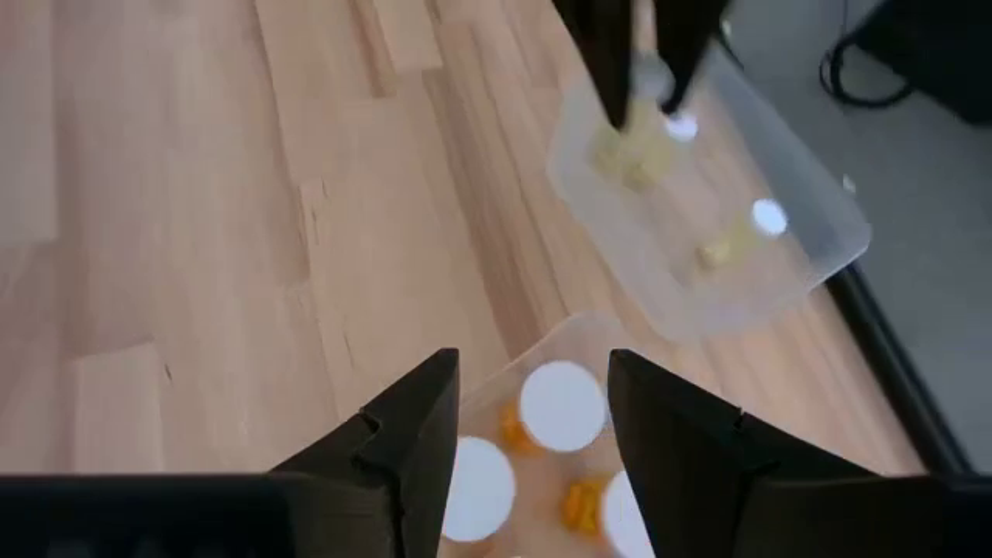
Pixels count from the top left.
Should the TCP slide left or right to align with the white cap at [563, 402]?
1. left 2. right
2
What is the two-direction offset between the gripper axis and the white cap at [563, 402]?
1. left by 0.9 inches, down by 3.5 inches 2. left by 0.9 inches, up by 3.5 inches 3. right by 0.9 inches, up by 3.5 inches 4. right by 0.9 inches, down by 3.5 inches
4
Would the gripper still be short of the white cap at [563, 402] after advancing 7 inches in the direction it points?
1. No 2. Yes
1
